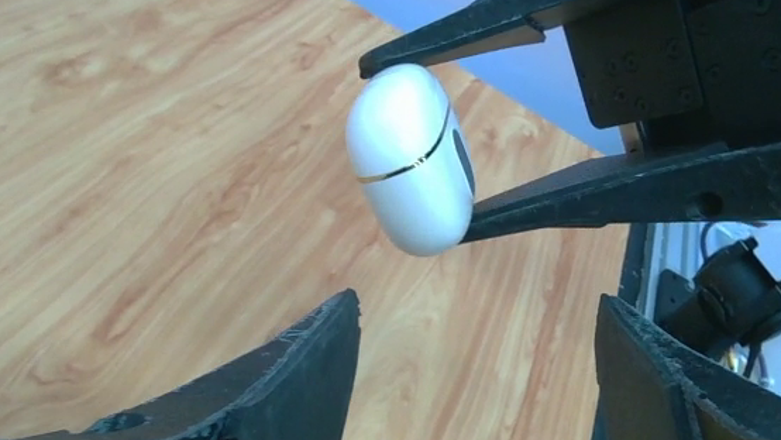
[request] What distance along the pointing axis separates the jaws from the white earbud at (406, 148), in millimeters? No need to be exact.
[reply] Projected onto the approach axis, the distance from the fingertips to the white earbud at (406, 148) comes to 21 mm.
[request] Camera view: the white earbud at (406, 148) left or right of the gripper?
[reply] In this image, the white earbud at (406, 148) sits on the gripper's left.
